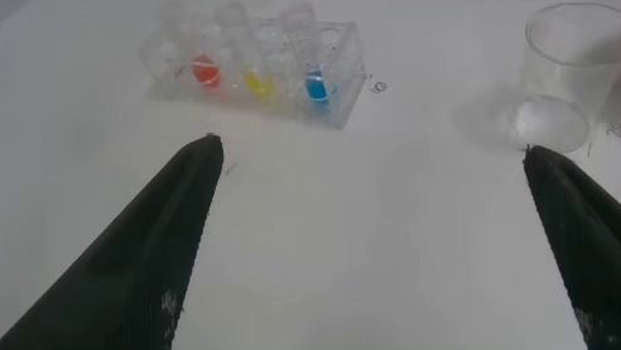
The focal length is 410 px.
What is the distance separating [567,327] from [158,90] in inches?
20.28

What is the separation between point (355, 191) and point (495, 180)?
12.7 centimetres

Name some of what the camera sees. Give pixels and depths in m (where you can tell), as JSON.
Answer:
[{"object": "beaker", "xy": [569, 73]}, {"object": "red tube", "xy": [205, 67], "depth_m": 0.480}]

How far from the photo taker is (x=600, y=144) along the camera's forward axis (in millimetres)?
349

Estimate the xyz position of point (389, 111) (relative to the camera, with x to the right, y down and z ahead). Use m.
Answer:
(0.084, -0.067, 0.431)

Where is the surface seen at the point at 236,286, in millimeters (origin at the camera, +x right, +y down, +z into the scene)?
(-63, 96, 360)

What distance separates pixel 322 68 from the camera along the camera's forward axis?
1.302ft

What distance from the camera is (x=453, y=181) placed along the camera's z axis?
0.36 metres

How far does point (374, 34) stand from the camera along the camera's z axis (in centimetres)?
50.9

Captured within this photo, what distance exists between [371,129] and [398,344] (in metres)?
0.21

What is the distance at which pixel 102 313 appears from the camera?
0.07 m

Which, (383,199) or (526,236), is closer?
(526,236)

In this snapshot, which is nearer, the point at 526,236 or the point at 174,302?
the point at 174,302

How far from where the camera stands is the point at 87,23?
0.70m

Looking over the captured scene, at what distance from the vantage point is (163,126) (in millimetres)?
504

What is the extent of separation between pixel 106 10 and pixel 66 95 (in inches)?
8.06

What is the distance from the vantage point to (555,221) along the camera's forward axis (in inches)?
3.92

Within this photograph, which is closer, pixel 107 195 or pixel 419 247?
pixel 419 247
